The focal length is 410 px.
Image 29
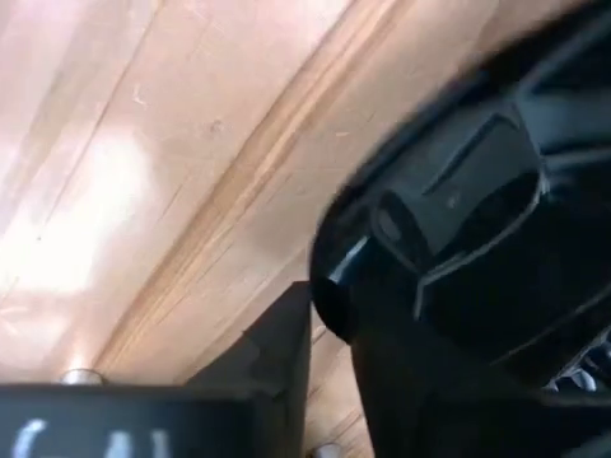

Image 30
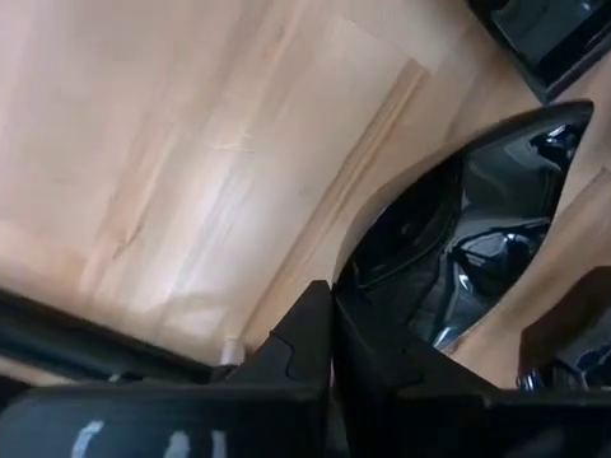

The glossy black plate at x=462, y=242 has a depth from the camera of 109 mm.
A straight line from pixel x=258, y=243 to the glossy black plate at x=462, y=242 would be 98 mm long.
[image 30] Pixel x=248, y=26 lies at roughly 146 mm from the camera.
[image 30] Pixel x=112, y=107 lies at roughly 153 mm from the camera.
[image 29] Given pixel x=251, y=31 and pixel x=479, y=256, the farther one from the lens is pixel x=479, y=256.
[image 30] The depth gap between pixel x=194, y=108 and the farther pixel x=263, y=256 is 31 mm.
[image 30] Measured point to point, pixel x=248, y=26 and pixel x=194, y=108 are 36 mm apart.
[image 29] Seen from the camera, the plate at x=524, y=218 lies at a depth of 123 mm.
